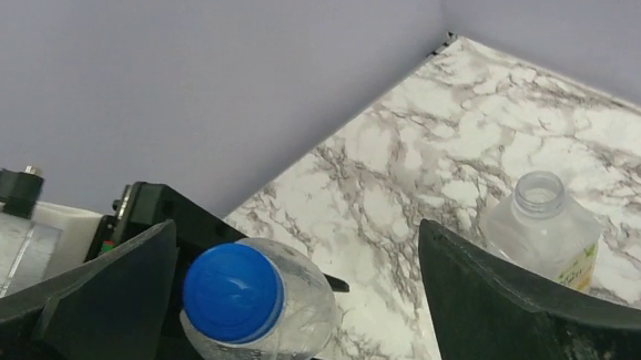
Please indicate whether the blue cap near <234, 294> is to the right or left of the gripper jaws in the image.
Left.
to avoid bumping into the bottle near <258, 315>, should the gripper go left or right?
Right.
